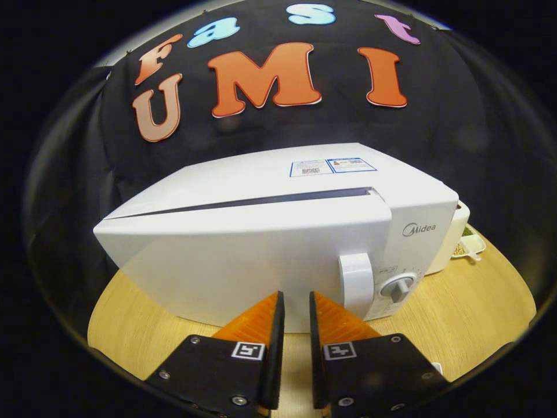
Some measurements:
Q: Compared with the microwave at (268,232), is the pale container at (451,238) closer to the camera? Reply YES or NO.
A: NO
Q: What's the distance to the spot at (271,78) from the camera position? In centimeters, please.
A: 43.9 centimeters
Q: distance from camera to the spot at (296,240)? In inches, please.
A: 4.6 inches
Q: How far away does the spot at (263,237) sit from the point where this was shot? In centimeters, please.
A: 11.7 centimeters
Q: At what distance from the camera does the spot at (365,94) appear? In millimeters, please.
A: 432 millimeters
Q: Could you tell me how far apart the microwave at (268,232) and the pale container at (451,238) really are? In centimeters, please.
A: 31.4 centimeters
